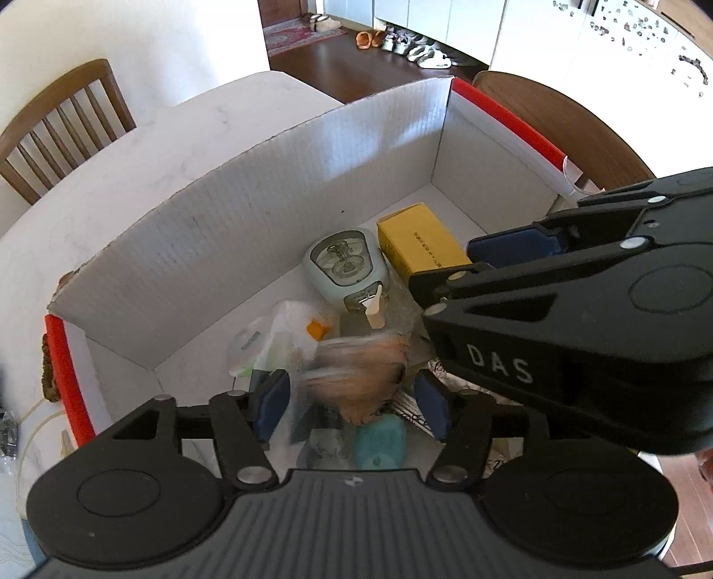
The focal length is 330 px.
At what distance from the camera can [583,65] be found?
0.97 meters

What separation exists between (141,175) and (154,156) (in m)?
0.03

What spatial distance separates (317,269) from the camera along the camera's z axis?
207 millimetres

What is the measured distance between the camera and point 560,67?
3.534 feet

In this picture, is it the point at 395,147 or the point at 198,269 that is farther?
the point at 395,147

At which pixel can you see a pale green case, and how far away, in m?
[346,267], 0.197 m

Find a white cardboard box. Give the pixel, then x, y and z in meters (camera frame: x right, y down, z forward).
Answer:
(268, 214), at (-0.050, -0.049, 0.186)

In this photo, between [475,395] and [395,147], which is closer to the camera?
[475,395]

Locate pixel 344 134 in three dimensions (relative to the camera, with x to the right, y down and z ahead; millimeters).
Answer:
(-5, -93, 175)

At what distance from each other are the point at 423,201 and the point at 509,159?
9.1cm

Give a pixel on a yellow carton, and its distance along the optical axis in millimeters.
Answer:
[419, 245], 173 millimeters

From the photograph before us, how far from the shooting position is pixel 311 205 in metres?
0.20

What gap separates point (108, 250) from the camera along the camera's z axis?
126 millimetres

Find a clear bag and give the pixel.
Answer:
[276,339]

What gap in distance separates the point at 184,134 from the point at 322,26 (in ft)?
8.08

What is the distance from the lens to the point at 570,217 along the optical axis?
11.4 centimetres

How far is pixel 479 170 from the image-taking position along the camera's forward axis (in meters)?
0.22

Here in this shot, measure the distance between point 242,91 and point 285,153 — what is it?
11.50 inches

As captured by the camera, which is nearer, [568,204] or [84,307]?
[84,307]

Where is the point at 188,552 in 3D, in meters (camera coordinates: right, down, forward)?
(-0.026, 0.041, 0.036)

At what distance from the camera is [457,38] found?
1.44 m
